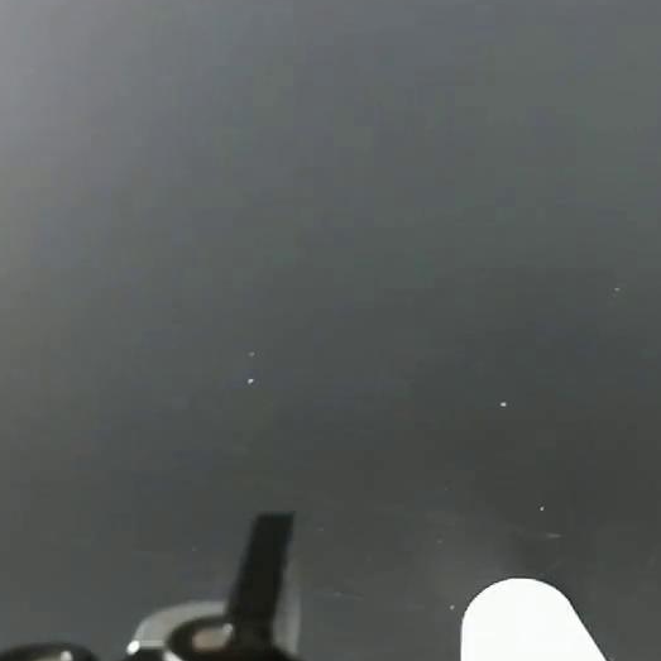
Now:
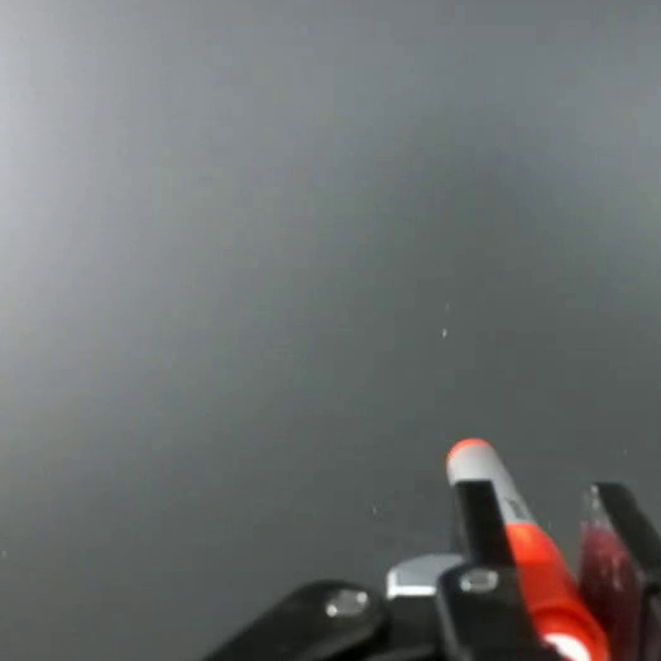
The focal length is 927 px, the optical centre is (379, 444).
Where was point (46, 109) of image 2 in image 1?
out of view
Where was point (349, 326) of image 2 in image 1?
[147, 370]
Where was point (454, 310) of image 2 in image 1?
[259, 349]
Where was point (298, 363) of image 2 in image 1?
[98, 409]
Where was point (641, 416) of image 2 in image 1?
[462, 451]
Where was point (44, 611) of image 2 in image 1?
out of view
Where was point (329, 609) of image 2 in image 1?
on the gripper
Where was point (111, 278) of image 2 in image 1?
out of view
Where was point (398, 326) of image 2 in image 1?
[200, 368]
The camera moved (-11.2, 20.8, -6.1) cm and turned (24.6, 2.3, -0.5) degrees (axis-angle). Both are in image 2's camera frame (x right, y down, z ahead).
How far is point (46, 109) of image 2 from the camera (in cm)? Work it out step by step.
Same point in image 1: out of view, so can't triangulate
Depth by eye ≈ 46.5 cm
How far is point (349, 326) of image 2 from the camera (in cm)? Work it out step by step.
Same point in image 1: (147, 370)
Lens distortion: small
Corrected for the turn = (147, 370) rotated by (-24.6, -2.3, 0.5) degrees = (90, 781)
Shift in y = 781 - 326 = 455 px
Pixels from centre = 781 - 444 = 337 px
Depth = (focal length × move down - pixels from centre × move ahead) / shift = (927 × 20.8 - 337 × (-6.1)) / 455 = (19281.6 - (-2055.7)) / 455 = 21337.3 / 455 = 46.9 cm
